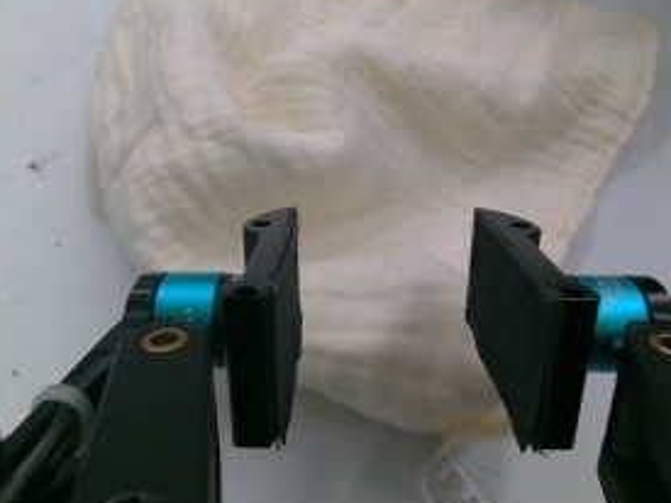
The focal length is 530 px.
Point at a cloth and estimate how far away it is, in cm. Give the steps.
Location: (389, 108)
Opposite edges: (114, 27), (565, 247)
Size in pixels = √((565 - 114)² + (247 - 27)²) = 502 px
Physical size ≈ 19.9 cm
Distance from the camera = focal length · physical size / size in pixels = 530 · 19.9 / 502 = 21.0 cm
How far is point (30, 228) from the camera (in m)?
0.196
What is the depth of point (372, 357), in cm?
13.0
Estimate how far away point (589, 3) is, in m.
0.280
